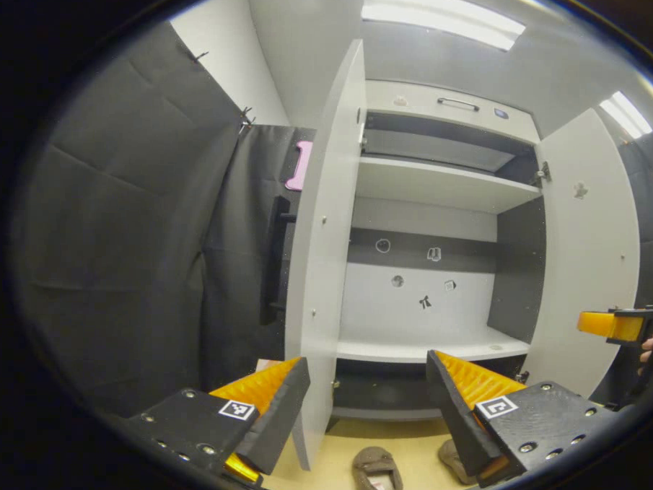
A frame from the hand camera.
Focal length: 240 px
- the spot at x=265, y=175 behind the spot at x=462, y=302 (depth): 23.7 inches
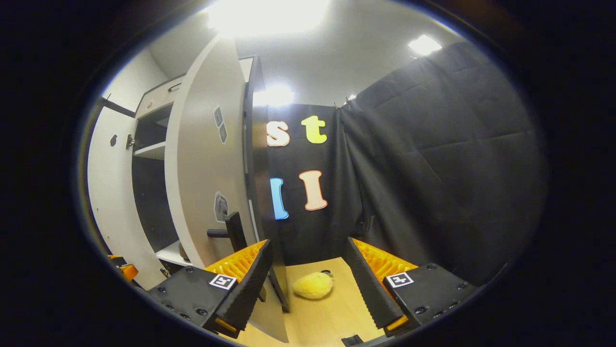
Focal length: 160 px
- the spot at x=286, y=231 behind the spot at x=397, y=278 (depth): 33.9 inches
